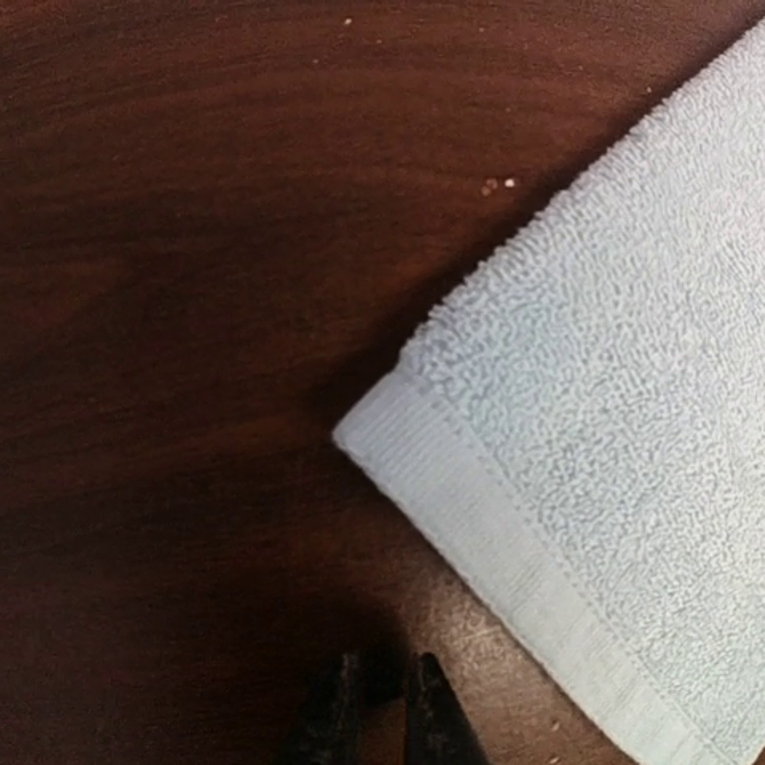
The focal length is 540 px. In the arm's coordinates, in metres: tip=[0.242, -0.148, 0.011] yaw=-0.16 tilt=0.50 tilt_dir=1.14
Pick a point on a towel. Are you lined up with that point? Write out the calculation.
Towel: pixel (623, 430)
Where the gripper would land: (378, 668)
Offset right in the picture ≈ 0.049 m
Offset up in the picture ≈ 0.047 m
Picture right, in the arm's axes = (cos(yaw), sin(yaw)) = (cos(-0.16), sin(-0.16)) = (0.987, -0.159)
Picture up, in the arm's axes = (-sin(yaw), cos(yaw)) = (0.159, 0.987)
Move = offset right × picture right + offset up × picture up = 0.049 × (0.987, -0.159) + 0.047 × (0.159, 0.987) = (0.056, 0.039) m
New position = tip + move = (0.242, -0.148) + (0.056, 0.039) = (0.298, -0.109) m
Distance to move = √(0.056² + 0.039²) = 0.068 m
Lined up (within 0.02 m)? 0.068 ≥ 0.02, so no
